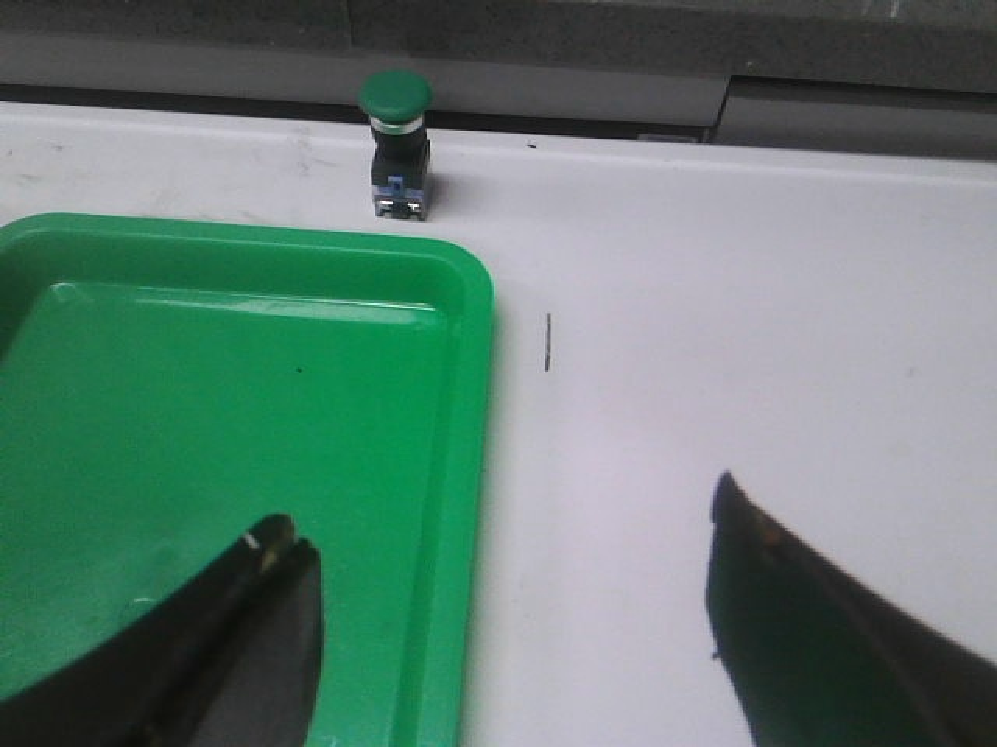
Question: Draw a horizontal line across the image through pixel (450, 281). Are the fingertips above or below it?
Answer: below

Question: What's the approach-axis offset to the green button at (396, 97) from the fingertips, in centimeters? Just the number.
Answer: 31.9

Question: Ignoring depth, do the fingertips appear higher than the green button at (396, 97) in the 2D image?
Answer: no

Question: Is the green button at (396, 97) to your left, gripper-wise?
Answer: yes

